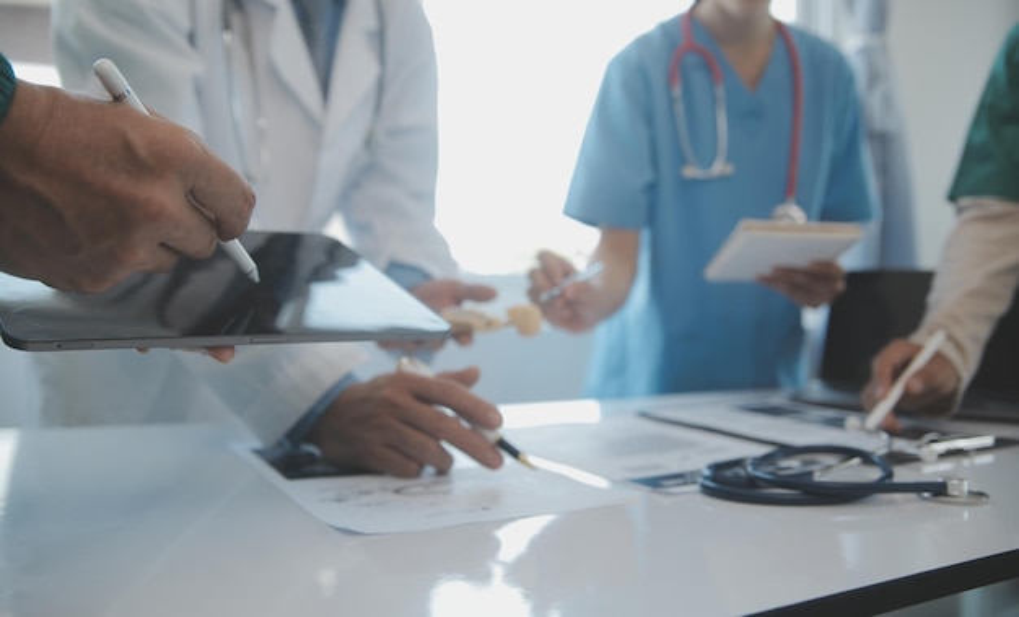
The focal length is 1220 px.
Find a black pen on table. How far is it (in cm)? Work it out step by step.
Pixel: (485, 432)
Edges: (402, 357), (536, 469)
Size in pixels = sqrt((536 - 402)^2 + (469 - 357)^2) = 175 px
Physical size: about 13.9 cm
Depth = focal length * physical size / size in pixels = 1220 * 13.9 / 175 = 96.9 cm
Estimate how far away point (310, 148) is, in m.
1.256
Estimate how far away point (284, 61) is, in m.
1.212
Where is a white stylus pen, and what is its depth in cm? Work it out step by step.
Pixel: (135, 103)
Edges: (100, 59), (258, 280)
Size in pixels = sqrt((258 - 100)^2 + (280 - 59)^2) = 272 px
Physical size: about 14.7 cm
Depth = focal length * physical size / size in pixels = 1220 * 14.7 / 272 = 65.9 cm
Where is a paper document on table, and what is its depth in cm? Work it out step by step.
Pixel: (443, 495)
Edges: (248, 459), (635, 495)
Size in pixels = sqrt((635 - 248)^2 + (495 - 459)^2) = 389 px
Physical size: about 27.0 cm
Depth = focal length * physical size / size in pixels = 1220 * 27.0 / 389 = 84.7 cm
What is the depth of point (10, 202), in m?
0.640
